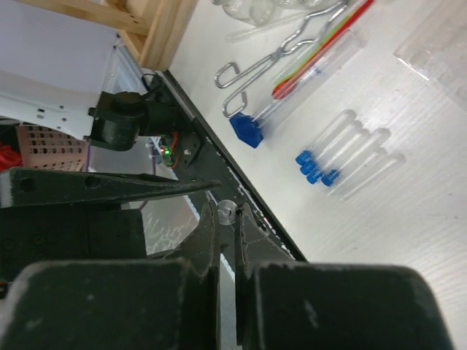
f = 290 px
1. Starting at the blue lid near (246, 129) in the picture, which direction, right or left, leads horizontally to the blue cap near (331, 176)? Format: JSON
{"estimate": "right"}
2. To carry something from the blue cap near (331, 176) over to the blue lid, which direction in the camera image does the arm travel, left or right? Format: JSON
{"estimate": "left"}
